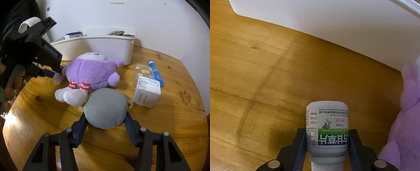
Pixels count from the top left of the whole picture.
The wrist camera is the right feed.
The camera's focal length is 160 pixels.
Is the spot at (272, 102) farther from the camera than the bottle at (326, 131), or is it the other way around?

The spot at (272, 102) is more distant.

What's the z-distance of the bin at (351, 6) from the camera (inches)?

That's 4.5 inches.

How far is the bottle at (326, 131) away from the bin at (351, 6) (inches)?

It comes to 3.8 inches.

